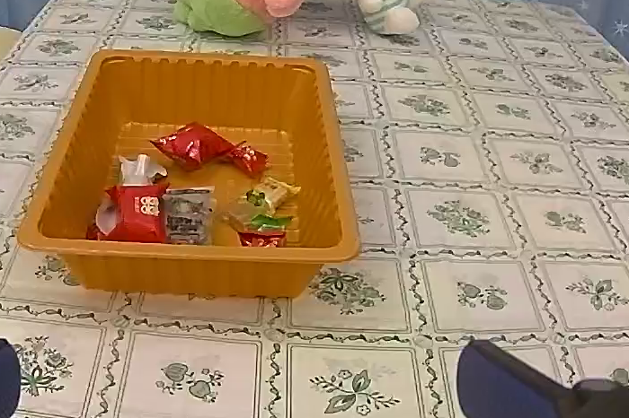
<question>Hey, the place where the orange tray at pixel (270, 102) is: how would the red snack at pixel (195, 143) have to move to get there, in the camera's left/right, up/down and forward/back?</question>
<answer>Right: 2.5 in, up: 1.6 in, forward: 2.5 in.</answer>
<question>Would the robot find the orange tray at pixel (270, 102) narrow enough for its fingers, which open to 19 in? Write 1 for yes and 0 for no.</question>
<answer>1</answer>
